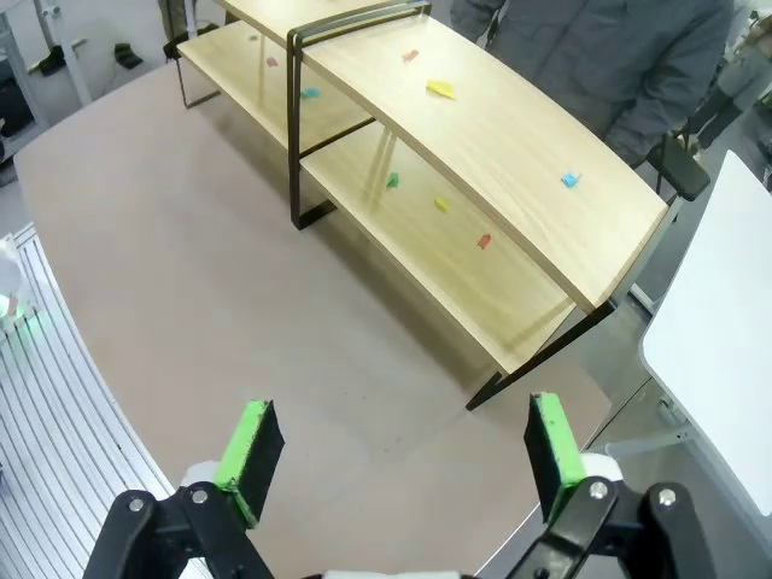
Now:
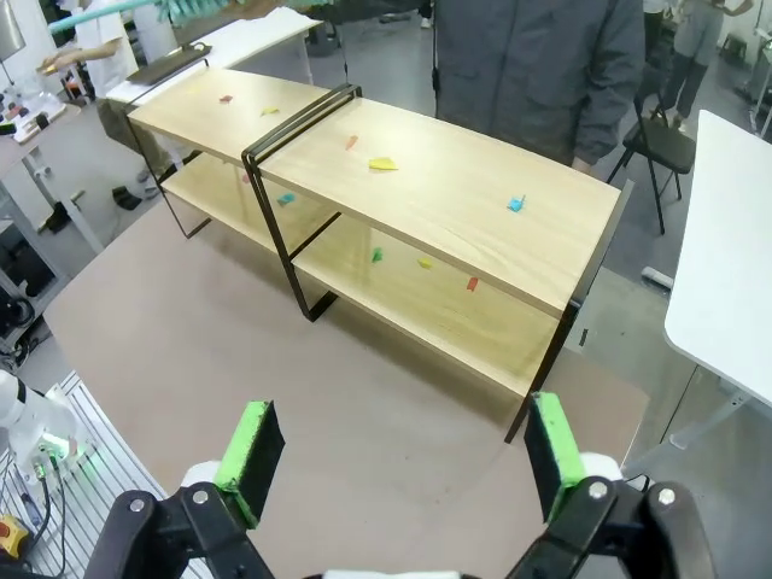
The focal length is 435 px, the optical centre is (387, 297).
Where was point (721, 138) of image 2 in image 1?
[741, 183]
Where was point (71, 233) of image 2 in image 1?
[62, 79]
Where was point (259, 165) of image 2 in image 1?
[304, 49]
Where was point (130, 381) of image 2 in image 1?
[89, 248]
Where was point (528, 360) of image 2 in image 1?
[522, 337]
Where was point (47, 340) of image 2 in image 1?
[10, 185]
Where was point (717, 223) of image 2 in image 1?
[715, 261]
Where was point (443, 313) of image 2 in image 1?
[448, 262]
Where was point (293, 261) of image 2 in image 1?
[302, 161]
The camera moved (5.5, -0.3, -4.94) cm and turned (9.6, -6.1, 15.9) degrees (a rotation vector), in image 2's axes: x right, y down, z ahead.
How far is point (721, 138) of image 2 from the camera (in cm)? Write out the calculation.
In image 1: (741, 183)
Lens distortion: too large to triangulate
Depth by eye ~ 109.7 cm
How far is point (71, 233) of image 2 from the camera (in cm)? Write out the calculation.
In image 1: (62, 79)
Lens distortion: too large to triangulate
Depth by eye ~ 240.8 cm
